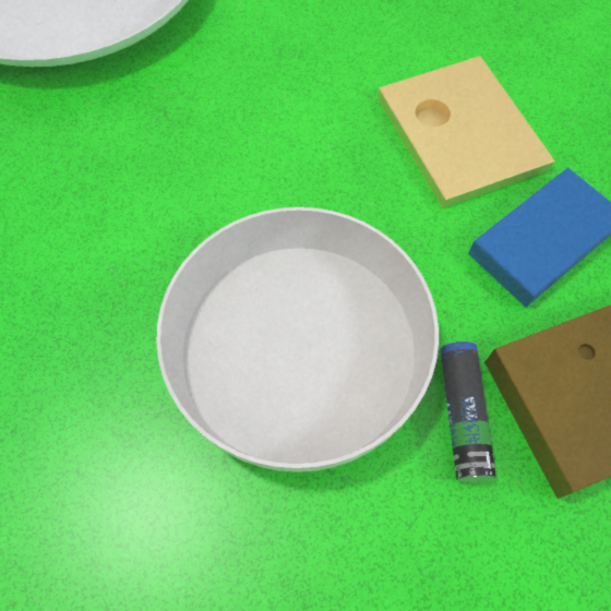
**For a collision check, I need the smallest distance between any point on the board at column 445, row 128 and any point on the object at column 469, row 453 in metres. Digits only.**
0.088

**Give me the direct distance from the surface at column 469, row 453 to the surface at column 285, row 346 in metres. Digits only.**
0.102

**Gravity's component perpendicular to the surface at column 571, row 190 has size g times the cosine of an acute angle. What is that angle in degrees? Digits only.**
0

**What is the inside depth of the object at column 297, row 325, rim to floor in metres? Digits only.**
0.030

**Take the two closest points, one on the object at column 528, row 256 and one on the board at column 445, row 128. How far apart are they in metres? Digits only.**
0.009

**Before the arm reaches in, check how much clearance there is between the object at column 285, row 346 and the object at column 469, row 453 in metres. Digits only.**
0.010

